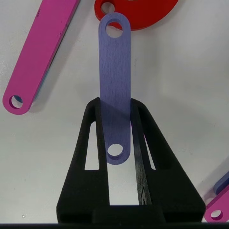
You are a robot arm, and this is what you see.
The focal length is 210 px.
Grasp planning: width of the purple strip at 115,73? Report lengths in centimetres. 1.8 centimetres
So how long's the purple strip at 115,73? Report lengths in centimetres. 8.9 centimetres
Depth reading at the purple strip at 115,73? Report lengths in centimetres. 11.8 centimetres
